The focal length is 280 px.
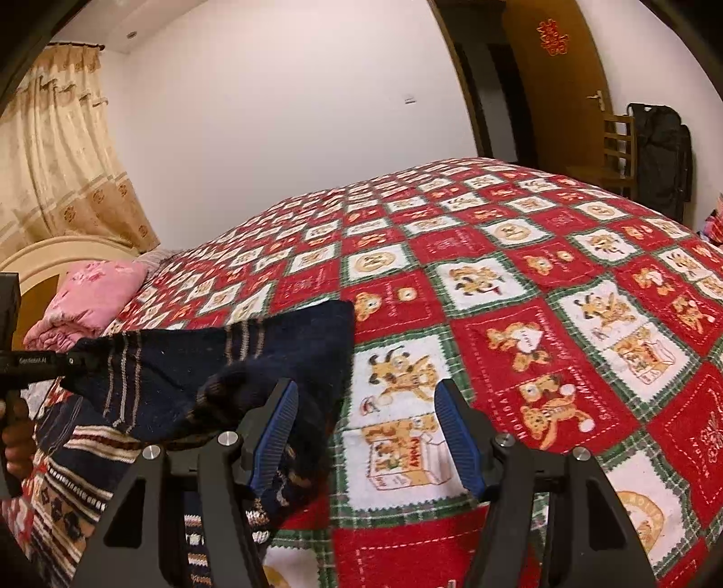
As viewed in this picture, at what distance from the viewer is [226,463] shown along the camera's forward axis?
0.061 m

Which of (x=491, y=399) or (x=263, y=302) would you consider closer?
(x=491, y=399)

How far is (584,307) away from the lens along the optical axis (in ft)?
0.604

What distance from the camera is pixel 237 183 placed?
1640 millimetres

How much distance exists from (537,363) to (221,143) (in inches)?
82.60

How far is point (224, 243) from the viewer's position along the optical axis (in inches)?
36.10

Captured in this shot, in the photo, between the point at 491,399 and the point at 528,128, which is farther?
the point at 528,128

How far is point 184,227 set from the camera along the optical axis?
1.623 metres

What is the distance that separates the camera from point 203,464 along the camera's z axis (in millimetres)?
59

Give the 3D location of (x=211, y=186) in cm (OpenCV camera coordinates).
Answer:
(-107.0, -87.8, 159.3)

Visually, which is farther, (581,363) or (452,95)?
(452,95)

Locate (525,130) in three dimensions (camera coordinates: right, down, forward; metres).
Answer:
(2.080, -2.335, 2.572)

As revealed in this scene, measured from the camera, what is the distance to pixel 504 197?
1.437 feet

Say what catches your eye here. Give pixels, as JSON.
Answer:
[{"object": "curtain", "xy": [59, 149]}, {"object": "wooden chair", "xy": [619, 154]}]

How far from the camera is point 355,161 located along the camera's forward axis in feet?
5.726

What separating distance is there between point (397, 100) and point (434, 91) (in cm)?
30.9

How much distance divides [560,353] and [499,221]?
25.6 centimetres

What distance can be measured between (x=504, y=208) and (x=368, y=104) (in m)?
1.730
